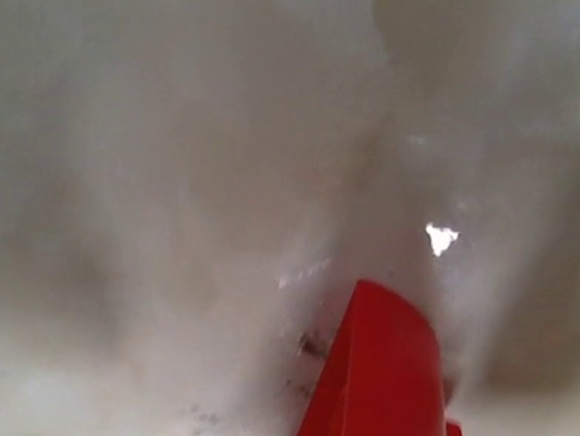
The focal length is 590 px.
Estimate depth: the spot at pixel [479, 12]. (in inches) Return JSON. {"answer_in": 2.7}
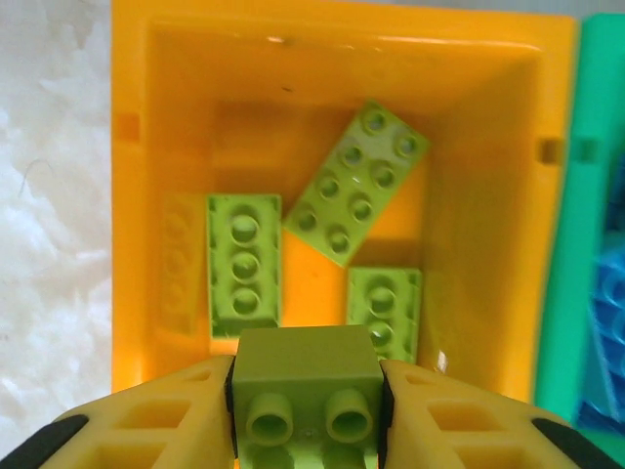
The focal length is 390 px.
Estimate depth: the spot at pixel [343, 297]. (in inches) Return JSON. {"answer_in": 7.2}
